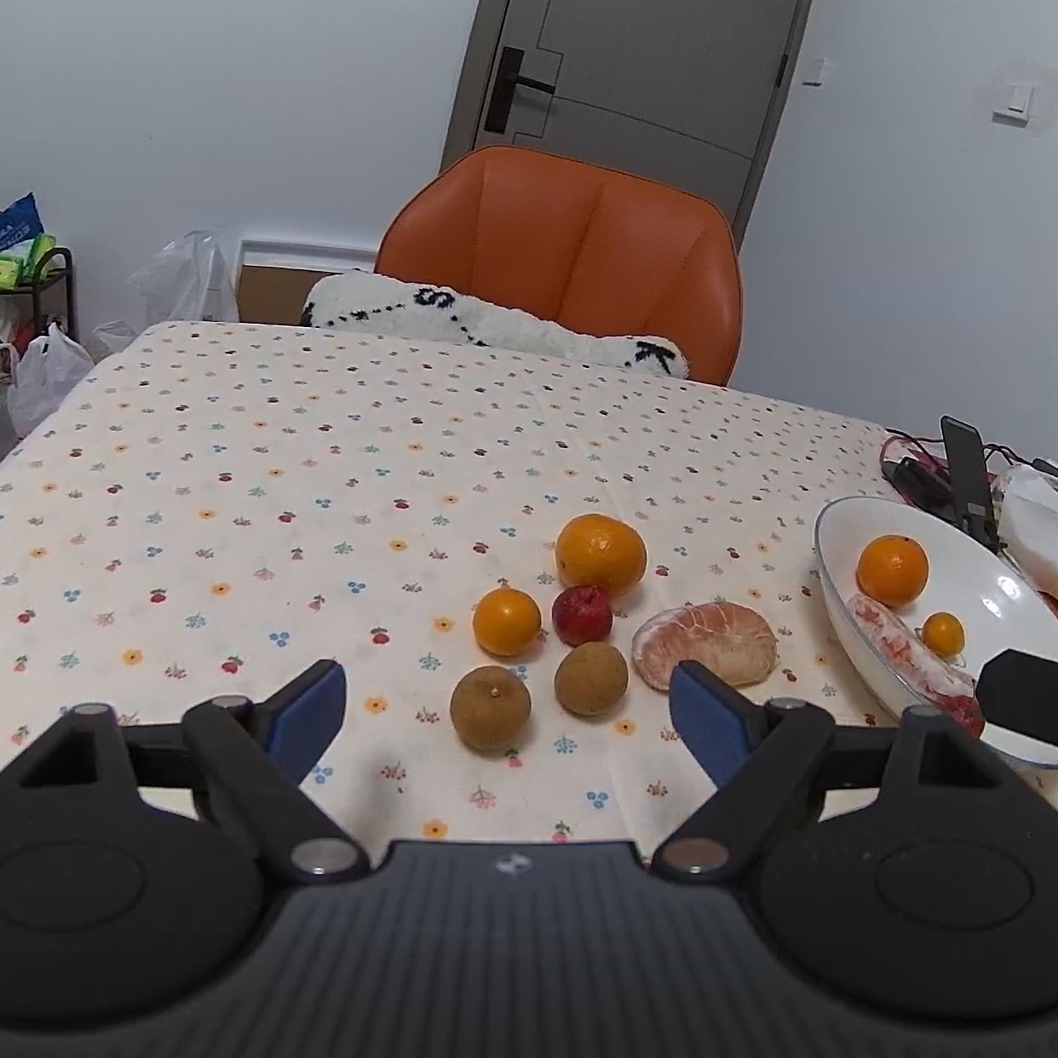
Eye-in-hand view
how wide would u say the brown fruit located at x=591, y=679 is
=> approx. 2.7 centimetres
Give me the depth of the small orange fruit located at x=894, y=567.
=> approx. 29.4 centimetres
